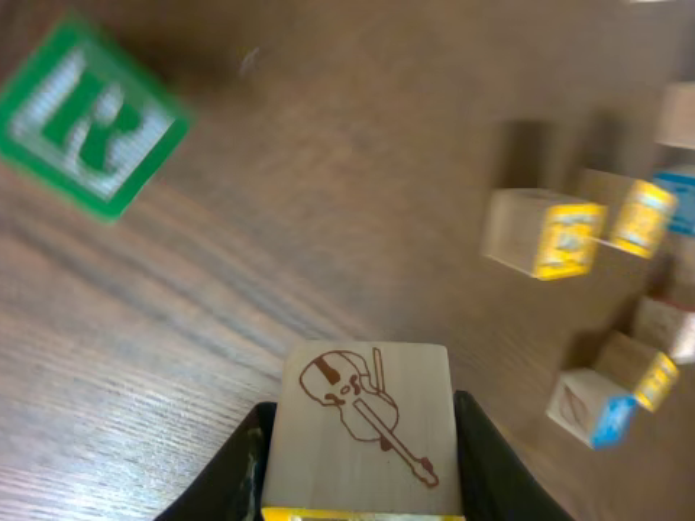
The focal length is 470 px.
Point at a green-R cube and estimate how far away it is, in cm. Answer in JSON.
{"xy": [83, 122], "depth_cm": 9.5}
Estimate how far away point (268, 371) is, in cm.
17.7
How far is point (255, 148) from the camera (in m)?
0.147
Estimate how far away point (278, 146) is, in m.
0.151
